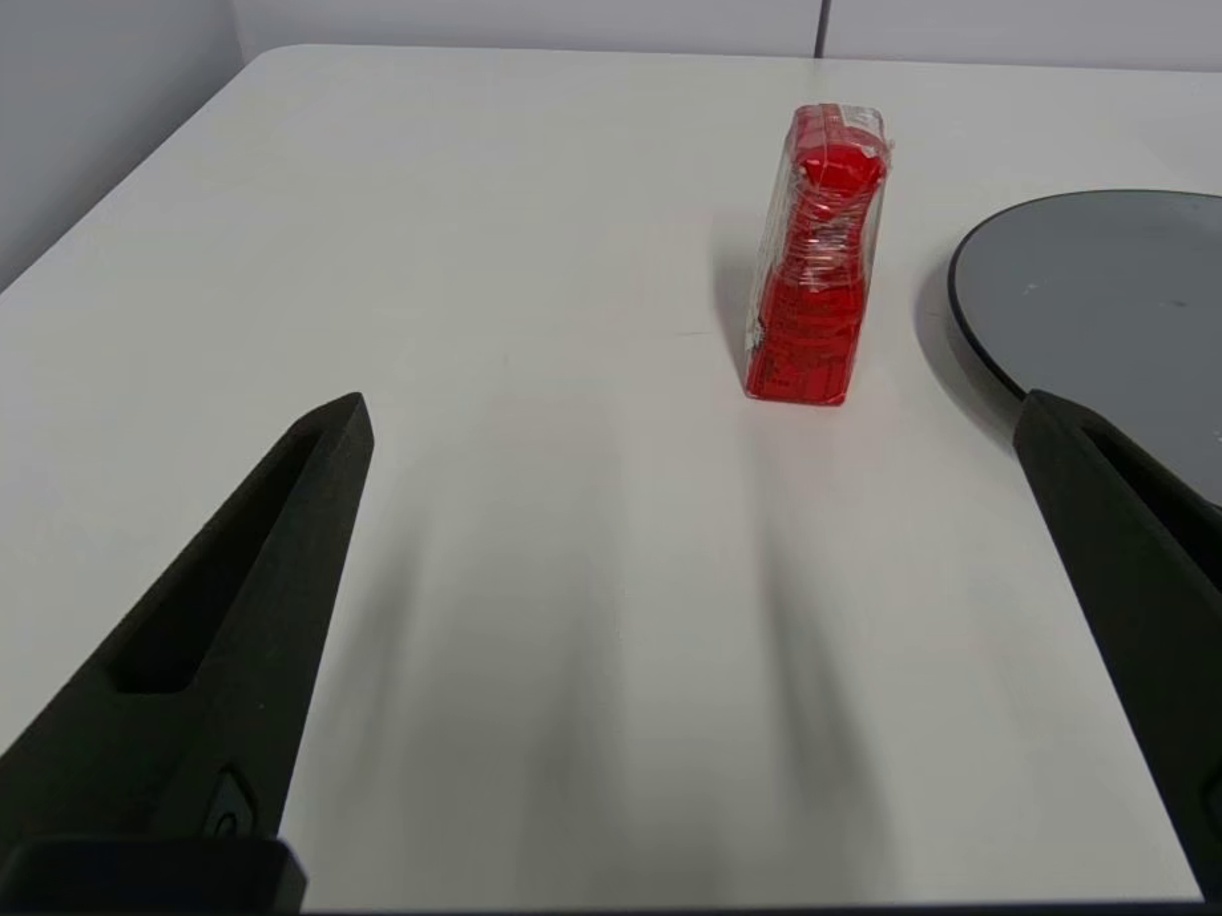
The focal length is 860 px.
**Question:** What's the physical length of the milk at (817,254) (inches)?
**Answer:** 3.8

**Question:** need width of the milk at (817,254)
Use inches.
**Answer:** 1.4

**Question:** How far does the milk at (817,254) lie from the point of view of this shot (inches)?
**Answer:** 10.3

